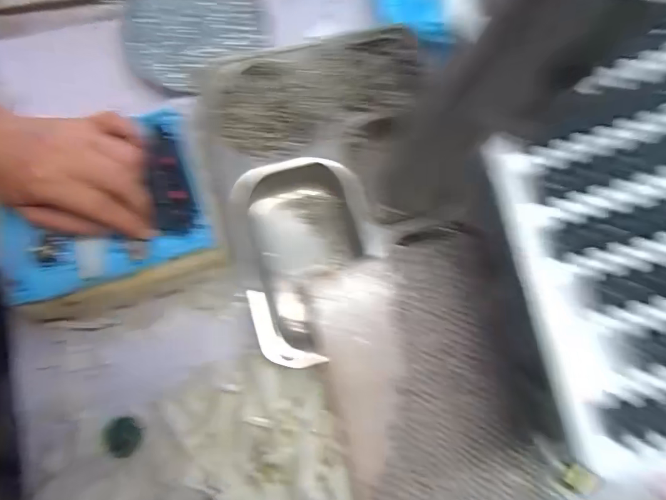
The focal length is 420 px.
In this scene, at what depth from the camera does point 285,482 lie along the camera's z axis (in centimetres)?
34.1

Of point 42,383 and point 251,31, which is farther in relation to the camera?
point 251,31

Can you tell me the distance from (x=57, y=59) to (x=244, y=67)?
0.751ft

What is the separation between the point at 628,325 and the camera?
239mm

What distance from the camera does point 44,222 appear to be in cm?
31.4

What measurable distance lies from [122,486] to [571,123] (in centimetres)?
41.0

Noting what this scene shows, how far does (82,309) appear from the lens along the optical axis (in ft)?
1.108

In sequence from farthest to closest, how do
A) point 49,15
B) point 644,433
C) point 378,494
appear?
1. point 49,15
2. point 378,494
3. point 644,433

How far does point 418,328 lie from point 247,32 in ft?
1.097

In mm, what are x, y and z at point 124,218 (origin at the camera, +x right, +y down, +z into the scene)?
(-161, -24, 315)

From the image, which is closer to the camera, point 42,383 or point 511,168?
point 511,168

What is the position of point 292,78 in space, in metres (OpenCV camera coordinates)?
(-0.038, -0.155, 0.384)

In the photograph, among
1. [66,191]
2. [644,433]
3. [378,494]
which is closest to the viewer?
[644,433]

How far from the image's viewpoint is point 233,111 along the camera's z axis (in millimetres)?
378

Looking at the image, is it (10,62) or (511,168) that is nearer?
(511,168)

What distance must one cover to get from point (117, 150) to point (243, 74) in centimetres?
14.1

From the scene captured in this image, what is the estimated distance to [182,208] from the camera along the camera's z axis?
34.9 cm

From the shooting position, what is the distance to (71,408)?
13.33 inches

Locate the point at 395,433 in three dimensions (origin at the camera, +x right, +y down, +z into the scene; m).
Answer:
(0.047, 0.143, 0.334)

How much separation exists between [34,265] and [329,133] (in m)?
0.274

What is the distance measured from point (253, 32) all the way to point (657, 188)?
36.8 cm

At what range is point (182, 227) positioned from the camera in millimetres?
352

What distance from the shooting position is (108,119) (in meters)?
0.313
